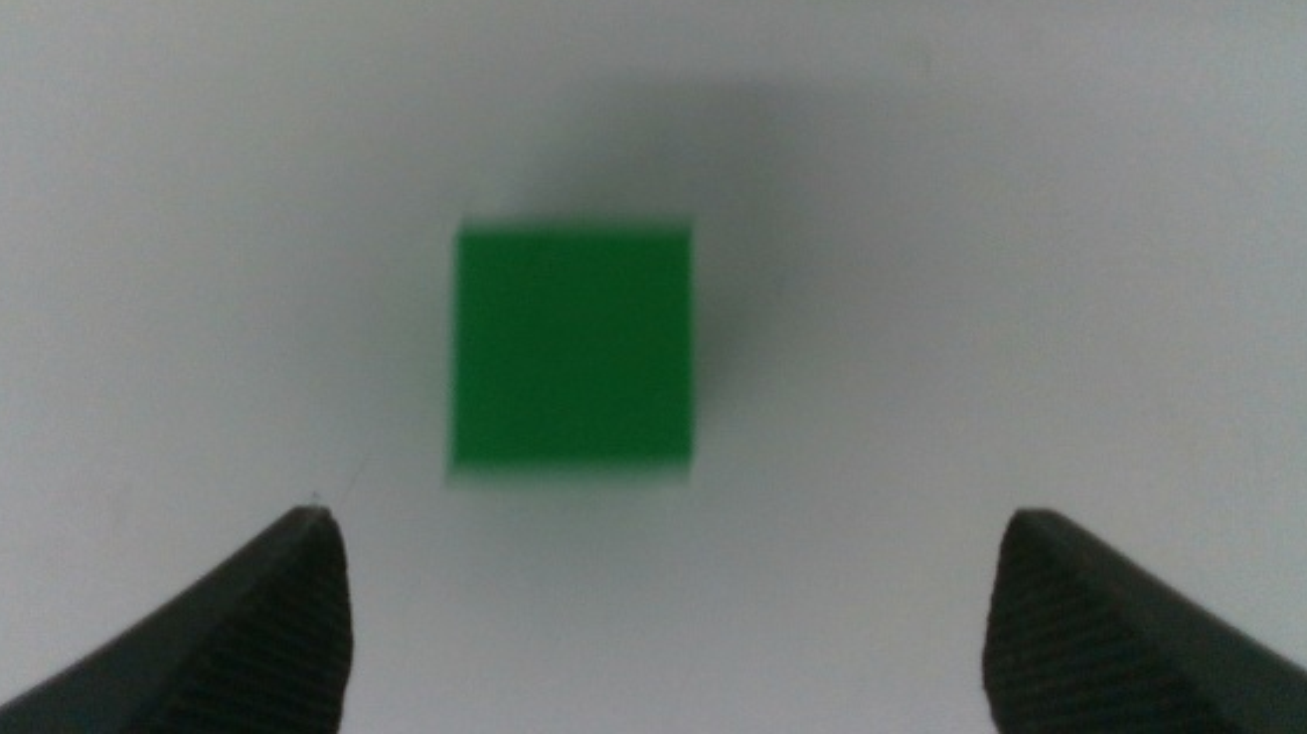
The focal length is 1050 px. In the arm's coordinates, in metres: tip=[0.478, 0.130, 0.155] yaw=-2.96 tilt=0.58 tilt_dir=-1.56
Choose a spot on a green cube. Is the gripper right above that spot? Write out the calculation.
Green cube: pixel (574, 291)
Where the gripper would land: (566, 578)
Error right in the picture ≈ -0.004 m
Error up in the picture ≈ 0.058 m
Picture right, in the arm's axes = (cos(yaw), sin(yaw)) = (cos(-2.96), sin(-2.96)) = (-0.984, -0.181)
Picture up, in the arm's axes = (-sin(yaw), cos(yaw)) = (0.181, -0.984)
Move = error right · picture right + error up · picture up = -0.004 · (-0.984, -0.181) + 0.058 · (0.181, -0.984) = (0.014, -0.056) m
Target = tip + move = (0.478, 0.130) + (0.014, -0.056) = (0.492, 0.074) m
Length of the move = √(0.014² + (-0.056)²) = 0.058 m
Lined up (within 0.02 m)? 0.058 ≥ 0.02, so no
